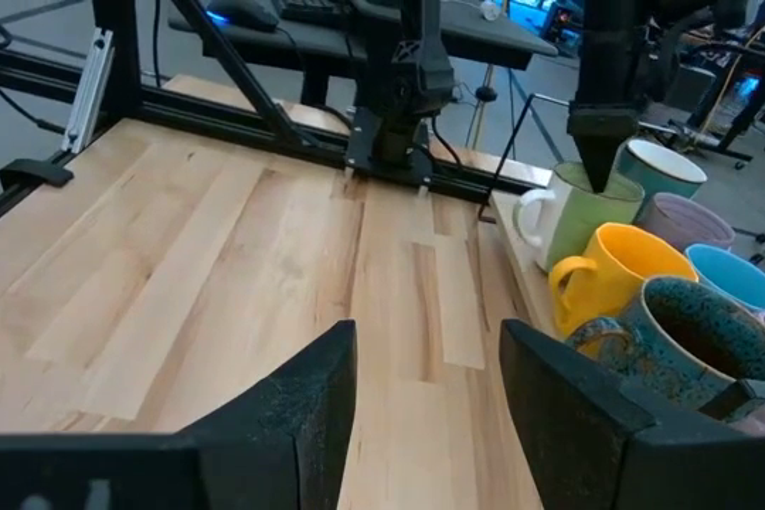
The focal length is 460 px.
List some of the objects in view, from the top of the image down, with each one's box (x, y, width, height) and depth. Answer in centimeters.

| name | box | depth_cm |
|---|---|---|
| purple mug | [635, 193, 100, 59] | 46.7 |
| yellow mug | [548, 222, 149, 115] | 41.7 |

